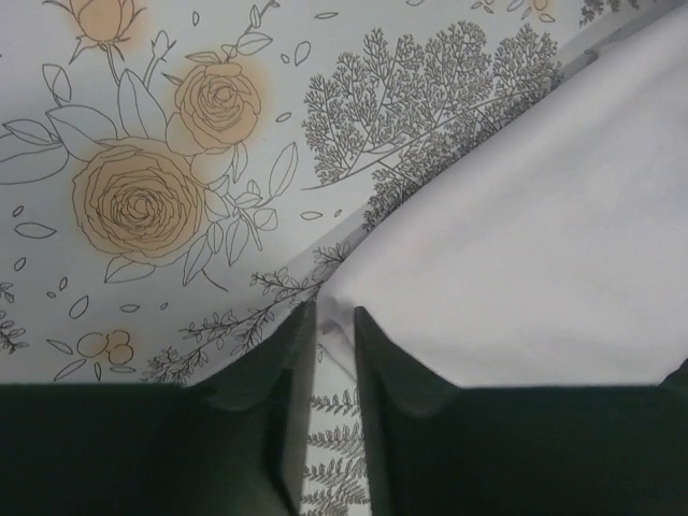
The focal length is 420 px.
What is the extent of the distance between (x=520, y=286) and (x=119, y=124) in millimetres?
174

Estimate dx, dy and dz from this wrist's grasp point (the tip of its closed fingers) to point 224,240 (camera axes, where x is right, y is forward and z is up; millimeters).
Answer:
(-38, 2, 26)

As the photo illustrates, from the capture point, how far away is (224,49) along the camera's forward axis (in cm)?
13.2

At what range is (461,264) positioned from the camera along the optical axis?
0.584ft

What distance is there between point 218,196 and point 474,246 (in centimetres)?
10.6

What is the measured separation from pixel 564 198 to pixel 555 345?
0.074 m

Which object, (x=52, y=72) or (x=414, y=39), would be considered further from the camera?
(x=414, y=39)

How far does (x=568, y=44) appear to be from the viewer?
0.191 m

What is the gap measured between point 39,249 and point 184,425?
124 mm

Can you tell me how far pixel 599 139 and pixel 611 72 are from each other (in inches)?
1.08

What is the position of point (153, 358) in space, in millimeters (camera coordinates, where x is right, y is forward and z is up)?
(-66, 153, -35)

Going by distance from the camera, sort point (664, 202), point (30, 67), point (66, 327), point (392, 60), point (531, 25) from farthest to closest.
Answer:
point (664, 202) > point (531, 25) > point (392, 60) > point (66, 327) > point (30, 67)

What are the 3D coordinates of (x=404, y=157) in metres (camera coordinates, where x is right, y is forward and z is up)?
(0.028, 0.172, 0.043)

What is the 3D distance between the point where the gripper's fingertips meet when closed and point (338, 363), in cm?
4.9

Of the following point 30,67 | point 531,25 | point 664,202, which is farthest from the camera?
point 664,202

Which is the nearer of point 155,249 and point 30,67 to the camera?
point 30,67

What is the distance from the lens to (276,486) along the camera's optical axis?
0.215ft

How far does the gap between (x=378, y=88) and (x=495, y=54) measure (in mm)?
58

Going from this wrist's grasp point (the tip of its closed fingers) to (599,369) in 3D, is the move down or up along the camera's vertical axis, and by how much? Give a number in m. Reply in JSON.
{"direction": "down", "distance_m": 0.040}

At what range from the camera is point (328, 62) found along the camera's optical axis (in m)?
0.147

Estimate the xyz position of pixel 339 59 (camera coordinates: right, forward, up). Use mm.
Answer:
(1, 148, 72)

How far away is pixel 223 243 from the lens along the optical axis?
15.1 centimetres

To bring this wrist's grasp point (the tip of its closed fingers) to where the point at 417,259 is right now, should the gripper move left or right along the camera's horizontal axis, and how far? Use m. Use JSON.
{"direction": "right", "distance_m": 0.034}

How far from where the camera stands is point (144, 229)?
138 millimetres

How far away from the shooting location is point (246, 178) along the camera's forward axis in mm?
148

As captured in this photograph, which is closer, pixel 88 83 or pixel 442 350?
pixel 88 83

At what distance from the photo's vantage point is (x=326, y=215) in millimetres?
165
